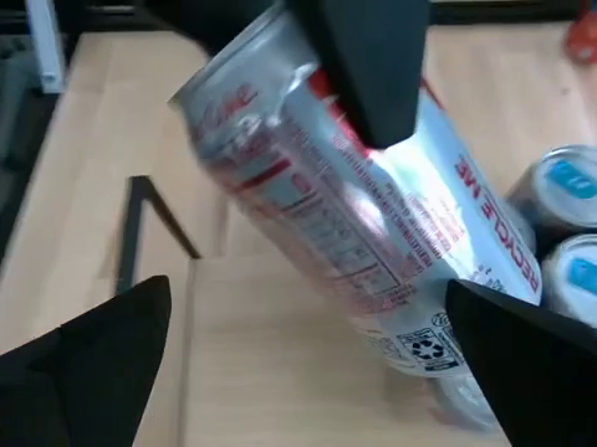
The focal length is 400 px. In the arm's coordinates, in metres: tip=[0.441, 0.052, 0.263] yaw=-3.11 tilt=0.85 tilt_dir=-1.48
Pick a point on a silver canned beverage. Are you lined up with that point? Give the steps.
Silver canned beverage: pixel (336, 199)
Spot straight below the gripper: (319, 292)
Offset right in the picture ≈ 0.004 m
Offset up in the picture ≈ 0.014 m
Picture right, in the arm's axes = (cos(yaw), sin(yaw)) = (cos(-3.11), sin(-3.11)) = (-1.000, -0.032)
Picture up, in the arm's axes = (-sin(yaw), cos(yaw)) = (0.032, -1.000)
Move = offset right · picture right + offset up · picture up = 0.004 · (-1.000, -0.032) + 0.014 · (0.032, -1.000) = (-0.004, -0.014) m
Target = tip + move = (0.441, 0.052) + (-0.004, -0.014) = (0.437, 0.038) m
Length of the move = √((-0.004)² + (-0.014)²) = 0.015 m
Lined up (within 0.02 m)? 0.015 < 0.02, so yes
